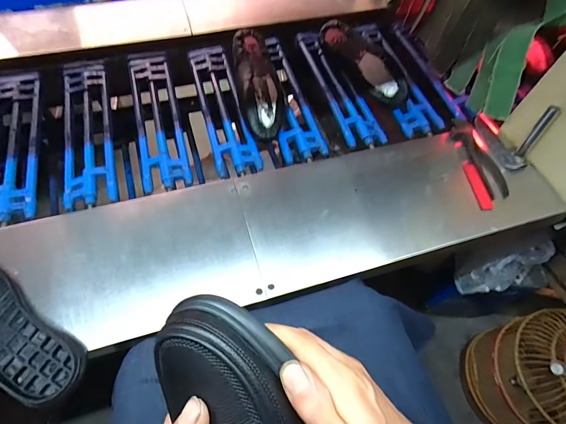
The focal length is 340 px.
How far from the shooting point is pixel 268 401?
0.718 feet

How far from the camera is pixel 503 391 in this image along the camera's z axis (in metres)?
0.97

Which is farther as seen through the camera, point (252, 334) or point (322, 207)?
point (322, 207)

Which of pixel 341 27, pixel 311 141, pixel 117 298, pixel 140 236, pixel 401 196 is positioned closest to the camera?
pixel 117 298

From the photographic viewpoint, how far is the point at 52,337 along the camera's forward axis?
0.47 metres

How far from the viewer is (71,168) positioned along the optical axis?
2.204 ft

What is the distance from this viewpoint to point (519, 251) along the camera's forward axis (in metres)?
0.86

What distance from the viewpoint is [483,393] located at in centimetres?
108.0

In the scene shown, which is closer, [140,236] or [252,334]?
[252,334]

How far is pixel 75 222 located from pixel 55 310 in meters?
0.14

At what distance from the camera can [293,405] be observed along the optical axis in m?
0.22

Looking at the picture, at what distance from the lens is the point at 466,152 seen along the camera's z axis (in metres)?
0.70

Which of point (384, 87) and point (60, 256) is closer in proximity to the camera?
point (60, 256)

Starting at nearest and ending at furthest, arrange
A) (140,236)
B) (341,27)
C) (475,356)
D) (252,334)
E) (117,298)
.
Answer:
(252,334) < (117,298) < (140,236) < (341,27) < (475,356)

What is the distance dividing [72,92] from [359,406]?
0.86 metres

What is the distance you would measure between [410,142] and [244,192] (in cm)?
37.2

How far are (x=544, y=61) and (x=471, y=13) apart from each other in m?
0.30

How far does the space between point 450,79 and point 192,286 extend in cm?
73.5

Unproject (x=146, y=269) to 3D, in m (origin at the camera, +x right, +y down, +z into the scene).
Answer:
(-0.212, 0.090, 0.535)

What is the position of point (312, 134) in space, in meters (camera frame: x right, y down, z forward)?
(0.063, -0.168, 0.741)

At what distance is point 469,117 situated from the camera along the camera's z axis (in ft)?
2.57

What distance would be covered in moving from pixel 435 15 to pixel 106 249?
2.907 ft

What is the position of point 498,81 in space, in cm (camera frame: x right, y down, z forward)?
(40.5, -24.6, 64.5)
